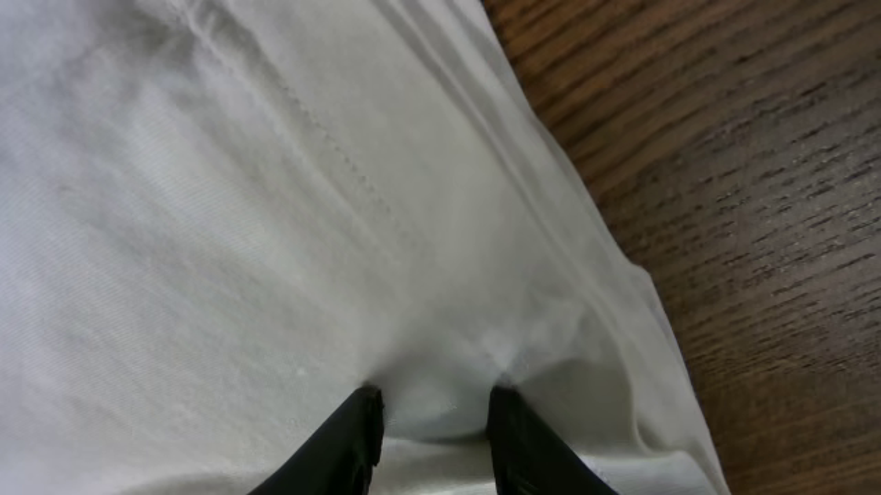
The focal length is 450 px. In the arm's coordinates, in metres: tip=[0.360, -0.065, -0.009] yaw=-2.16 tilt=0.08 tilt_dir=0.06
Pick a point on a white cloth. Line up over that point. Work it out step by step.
White cloth: at (300, 227)
Where the gripper would land: (436, 403)
Error right in the picture ≈ -0.024 m
Error up in the picture ≈ 0.040 m
Picture right, in the arm's axes = (cos(yaw), sin(yaw)) = (cos(-2.16), sin(-2.16)) = (-0.556, -0.831)
Picture up, in the arm's axes = (-sin(yaw), cos(yaw)) = (0.831, -0.556)
Move = error right × picture right + error up × picture up = -0.024 × (-0.556, -0.831) + 0.040 × (0.831, -0.556) = (0.047, -0.002) m
Target = tip + move = (0.360, -0.065) + (0.047, -0.002) = (0.407, -0.067) m
Distance to move = √(0.047² + (-0.002)²) = 0.047 m
Already lined up (within 0.02 m)? 0.047 ≥ 0.02, so no
